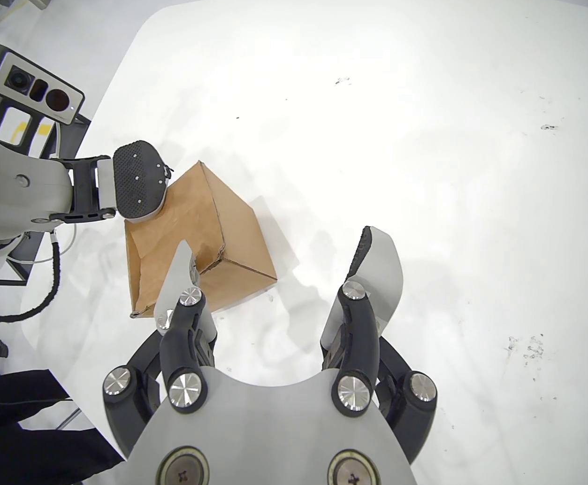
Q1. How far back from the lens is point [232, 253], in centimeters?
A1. Approximately 13.6 cm

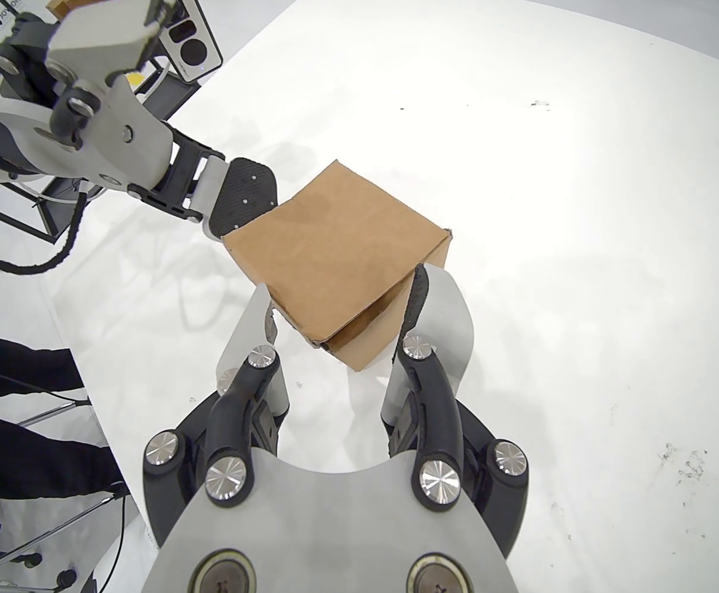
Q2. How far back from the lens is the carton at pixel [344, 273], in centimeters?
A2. Approximately 11.9 cm

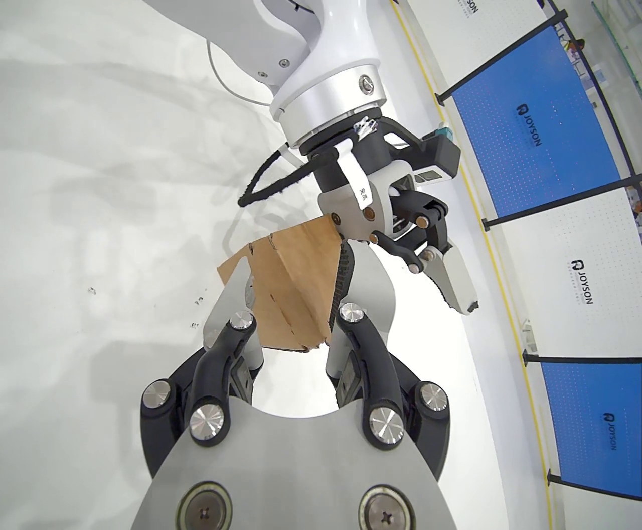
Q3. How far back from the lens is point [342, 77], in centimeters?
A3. Approximately 14.2 cm

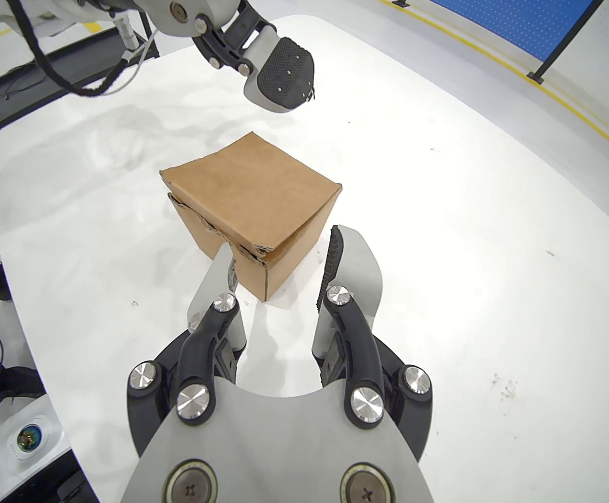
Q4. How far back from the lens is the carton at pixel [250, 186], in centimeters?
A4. Approximately 13.0 cm

